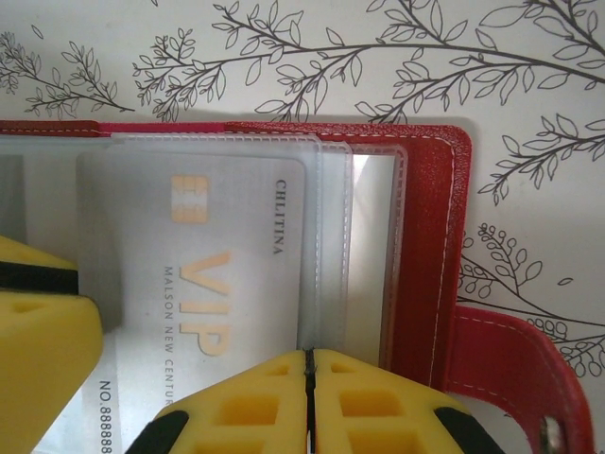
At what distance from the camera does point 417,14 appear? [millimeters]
Estimated at 84 millimeters.
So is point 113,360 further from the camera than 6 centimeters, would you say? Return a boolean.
True
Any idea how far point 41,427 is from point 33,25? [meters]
They're about 0.114 meters apart.
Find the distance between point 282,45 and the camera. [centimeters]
The depth is 9.3 centimeters.
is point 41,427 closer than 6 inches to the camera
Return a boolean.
True
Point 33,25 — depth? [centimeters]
11.2 centimeters from the camera.
